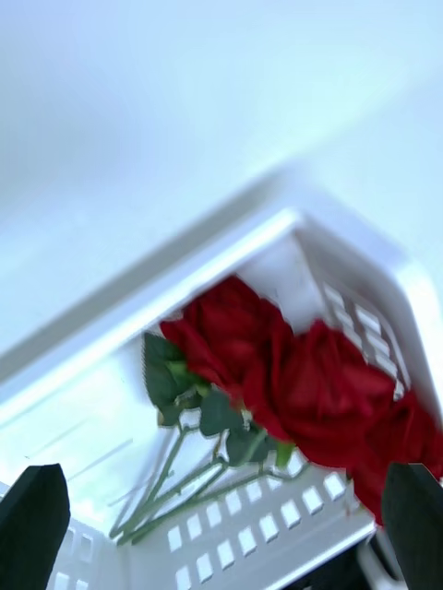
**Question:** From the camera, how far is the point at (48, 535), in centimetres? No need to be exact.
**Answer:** 9cm

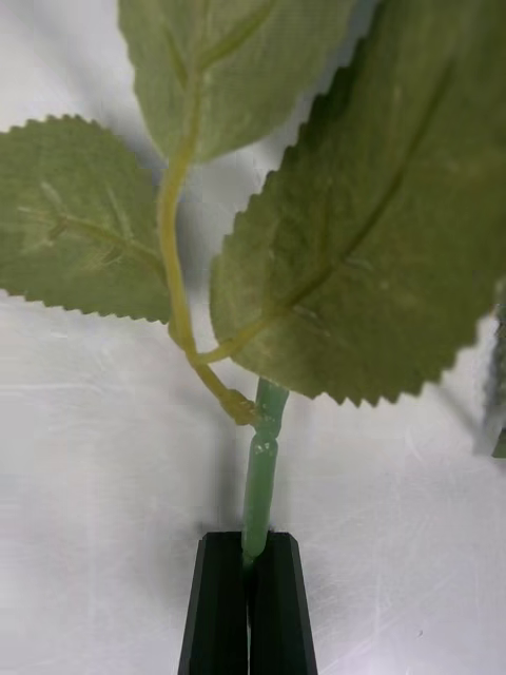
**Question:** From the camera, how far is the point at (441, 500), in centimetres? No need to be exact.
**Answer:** 11cm

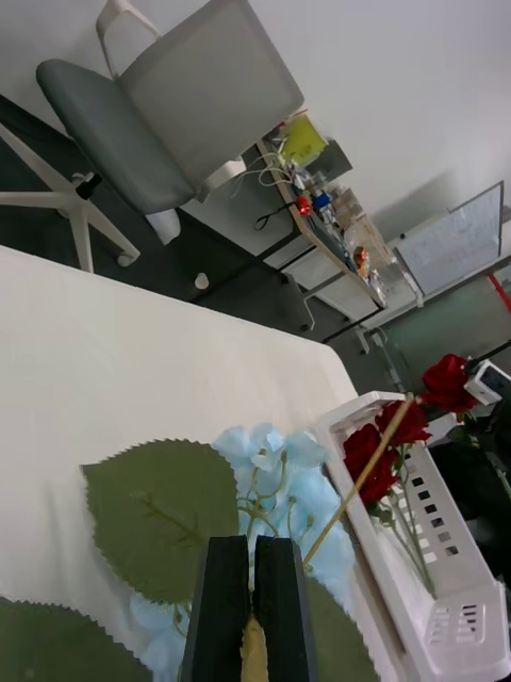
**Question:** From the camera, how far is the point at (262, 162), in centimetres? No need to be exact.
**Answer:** 205cm

